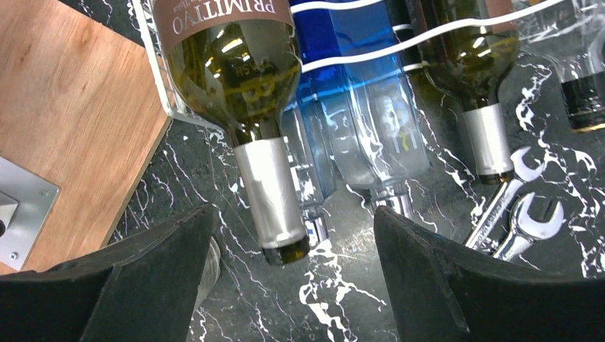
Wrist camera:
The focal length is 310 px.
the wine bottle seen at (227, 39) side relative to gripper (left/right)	Left.
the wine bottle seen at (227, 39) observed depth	5.5in.
